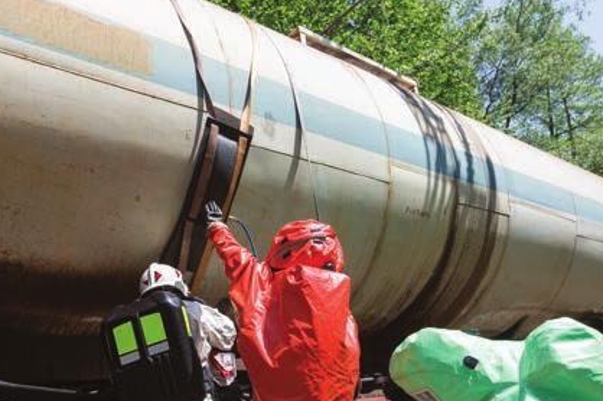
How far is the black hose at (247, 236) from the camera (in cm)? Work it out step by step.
Endpoints: (228, 215), (258, 256)
Real size ≈ 26.1 cm
Apparent size = sqrt((258 - 228)^2 + (256 - 215)^2) = 51 px
Focal length ≈ 660 px
Distance = focal length * real size / apparent size = 660 * 26.1 / 51 = 337.8 cm
